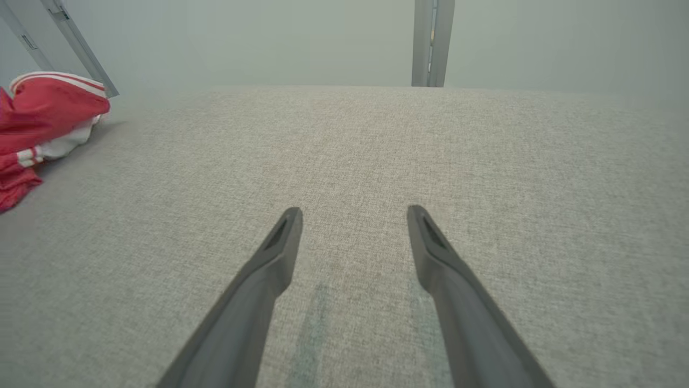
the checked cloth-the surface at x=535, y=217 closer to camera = not in the image
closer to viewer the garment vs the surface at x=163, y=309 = surface at x=163, y=309
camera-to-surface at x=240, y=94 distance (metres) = 0.37
